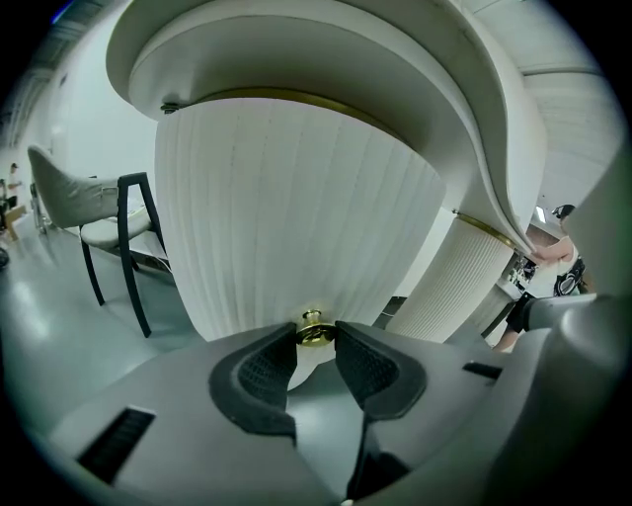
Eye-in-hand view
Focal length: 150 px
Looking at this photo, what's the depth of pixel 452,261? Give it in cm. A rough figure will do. about 45 cm
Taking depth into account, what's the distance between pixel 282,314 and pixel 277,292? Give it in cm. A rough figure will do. about 2 cm
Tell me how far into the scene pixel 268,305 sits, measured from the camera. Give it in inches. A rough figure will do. about 4 in
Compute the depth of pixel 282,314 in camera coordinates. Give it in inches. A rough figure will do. about 4 in
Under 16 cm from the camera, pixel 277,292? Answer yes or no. yes
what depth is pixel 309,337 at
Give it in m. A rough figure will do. about 0.10 m
